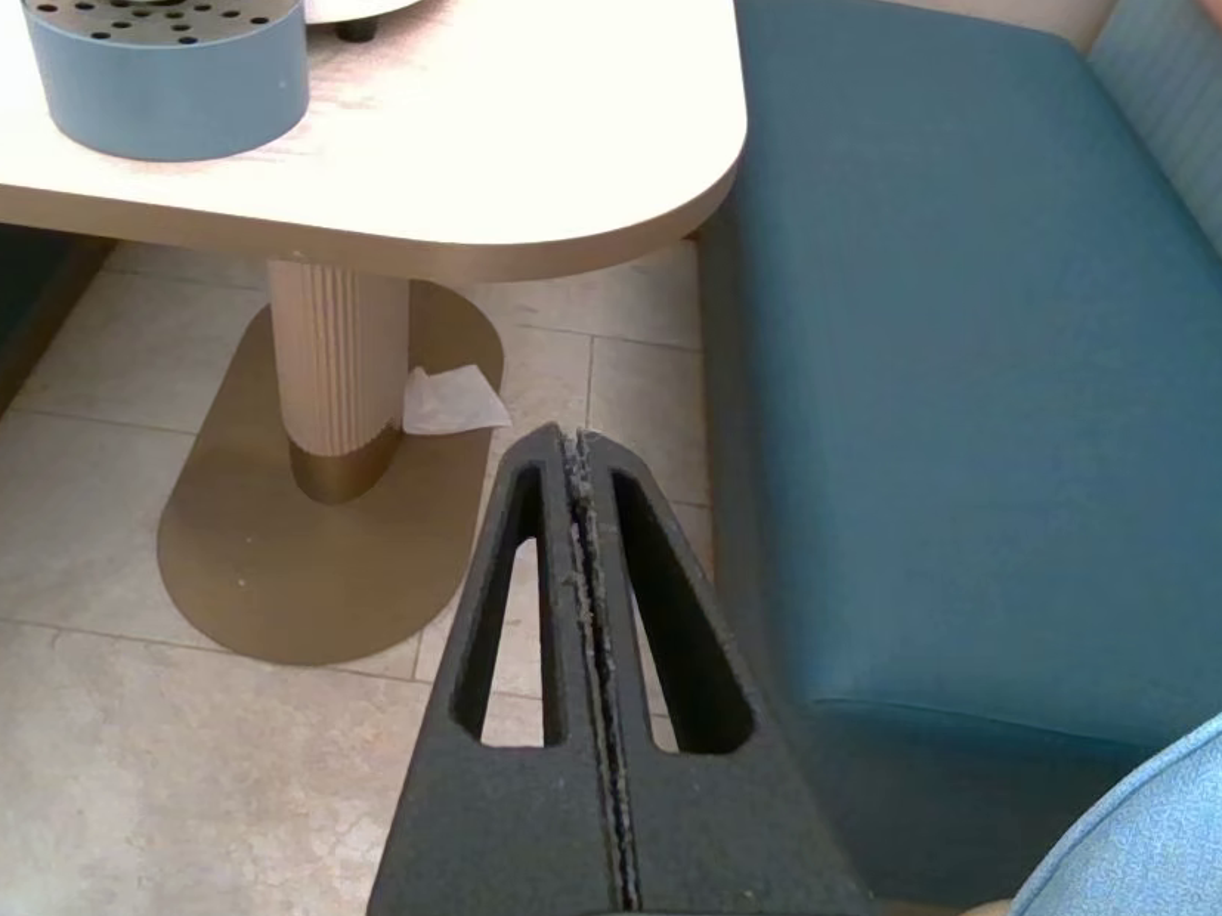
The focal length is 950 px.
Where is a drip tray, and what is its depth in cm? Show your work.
Location: (169, 59)
Edge pixels: (37, 65), (308, 65)
Apparent span = 308 − 37 = 271 px
Real span ≈ 11.3 cm
Depth = focal length × real span / apparent span = 950 × 11.3 / 271 = 39.6 cm
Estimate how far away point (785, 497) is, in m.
0.751
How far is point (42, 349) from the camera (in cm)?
135.1
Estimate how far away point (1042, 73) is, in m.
1.206
